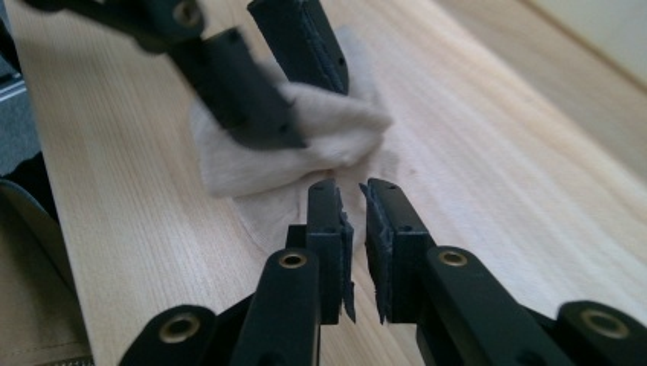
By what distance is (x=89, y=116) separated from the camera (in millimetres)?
186

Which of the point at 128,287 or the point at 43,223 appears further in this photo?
the point at 43,223

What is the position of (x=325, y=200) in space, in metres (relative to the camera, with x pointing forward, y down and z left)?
(0.078, 0.004, -0.001)

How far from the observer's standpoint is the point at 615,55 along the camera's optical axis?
0.169 m

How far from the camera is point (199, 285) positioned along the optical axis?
5.66 inches

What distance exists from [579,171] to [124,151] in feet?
0.740

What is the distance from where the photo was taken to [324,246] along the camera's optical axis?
2.51 inches

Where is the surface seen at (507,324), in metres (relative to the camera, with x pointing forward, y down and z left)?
(0.046, 0.020, -0.026)

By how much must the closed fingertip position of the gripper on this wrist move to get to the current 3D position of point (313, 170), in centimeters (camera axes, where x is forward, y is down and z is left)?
(0.6, -1.1, 1.2)

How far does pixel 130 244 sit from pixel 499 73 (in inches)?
8.13

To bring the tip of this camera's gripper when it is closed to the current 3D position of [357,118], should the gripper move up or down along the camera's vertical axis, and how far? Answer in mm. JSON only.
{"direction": "up", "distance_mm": 28}

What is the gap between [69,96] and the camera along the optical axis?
19.3cm

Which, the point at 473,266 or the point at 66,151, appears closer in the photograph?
the point at 473,266

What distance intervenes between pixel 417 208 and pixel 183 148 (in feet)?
0.398

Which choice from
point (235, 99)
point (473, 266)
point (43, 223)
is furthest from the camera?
point (43, 223)

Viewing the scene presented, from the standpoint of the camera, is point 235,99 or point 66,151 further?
point 66,151

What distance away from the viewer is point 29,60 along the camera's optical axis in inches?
8.17

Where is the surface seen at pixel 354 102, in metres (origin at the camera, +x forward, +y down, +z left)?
(0.110, -0.026, -0.011)

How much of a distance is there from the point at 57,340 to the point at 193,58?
0.563 ft

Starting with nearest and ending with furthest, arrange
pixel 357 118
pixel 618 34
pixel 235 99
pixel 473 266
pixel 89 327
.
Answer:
pixel 473 266 < pixel 235 99 < pixel 357 118 < pixel 89 327 < pixel 618 34

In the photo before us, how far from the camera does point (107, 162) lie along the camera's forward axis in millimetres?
173

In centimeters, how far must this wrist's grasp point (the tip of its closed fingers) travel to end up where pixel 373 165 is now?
5.3

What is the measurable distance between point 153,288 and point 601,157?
0.214 m

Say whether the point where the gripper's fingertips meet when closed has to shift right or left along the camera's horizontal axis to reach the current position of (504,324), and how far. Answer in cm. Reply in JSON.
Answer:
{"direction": "right", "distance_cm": 1.6}

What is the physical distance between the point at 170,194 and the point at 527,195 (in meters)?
0.168

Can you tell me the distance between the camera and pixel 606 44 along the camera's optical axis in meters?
0.170

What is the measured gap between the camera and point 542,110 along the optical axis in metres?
0.167
